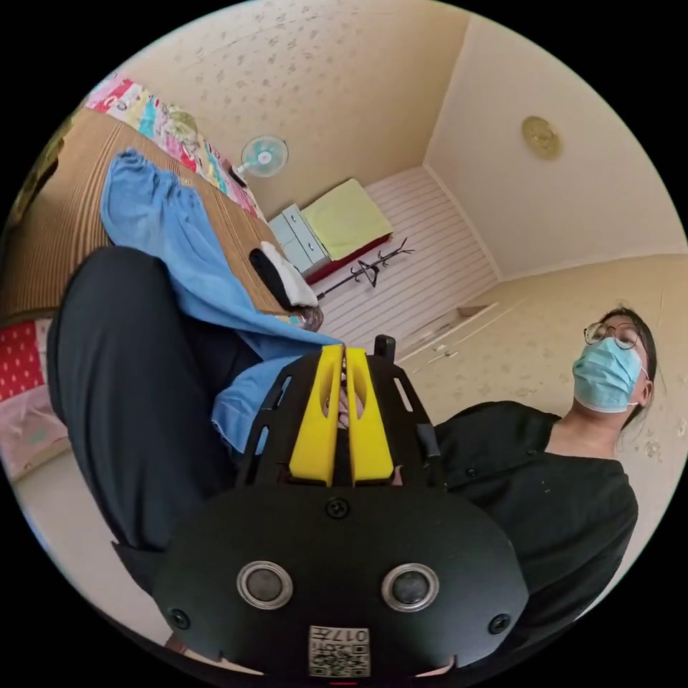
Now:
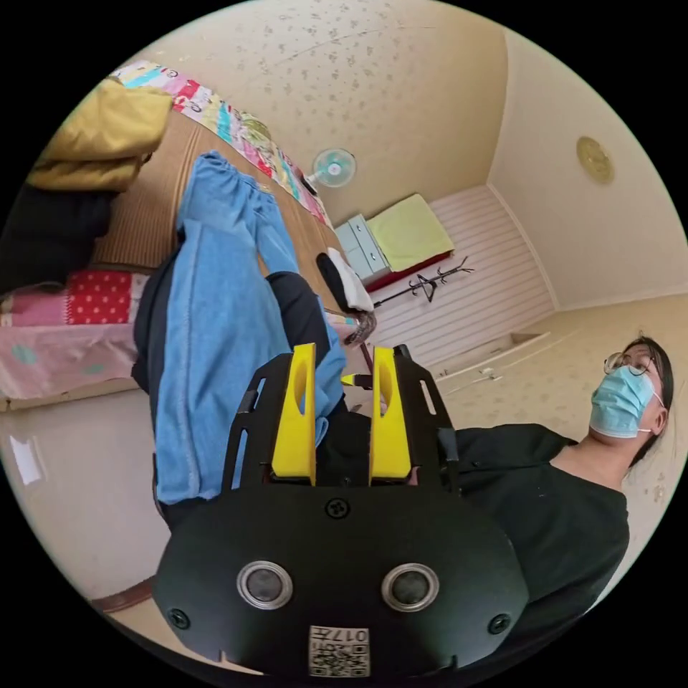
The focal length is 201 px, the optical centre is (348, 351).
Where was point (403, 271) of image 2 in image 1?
[343, 259]
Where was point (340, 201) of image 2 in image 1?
[272, 192]
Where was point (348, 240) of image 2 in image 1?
[283, 232]
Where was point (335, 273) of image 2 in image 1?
[272, 269]
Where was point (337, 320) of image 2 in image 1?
[282, 321]
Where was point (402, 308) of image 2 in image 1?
[345, 297]
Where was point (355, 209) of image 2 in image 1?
[289, 199]
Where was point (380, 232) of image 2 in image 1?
[317, 221]
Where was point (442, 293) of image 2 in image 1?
[385, 277]
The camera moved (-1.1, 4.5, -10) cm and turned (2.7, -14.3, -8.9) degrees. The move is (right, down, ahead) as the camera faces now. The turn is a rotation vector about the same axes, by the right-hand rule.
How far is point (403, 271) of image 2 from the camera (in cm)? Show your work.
In image 1: (343, 259)
Lens distortion: small
Without the rotation = (343, 259) rotated by (-2.7, 14.3, 8.9) degrees = (407, 272)
Parallax in x = 407 - 403 = 4 px, too small to triangulate
Estimated depth ≈ 332.7 cm
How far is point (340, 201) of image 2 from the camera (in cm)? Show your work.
In image 1: (272, 192)
Lens distortion: too large to triangulate
Estimated depth ≈ 272.8 cm
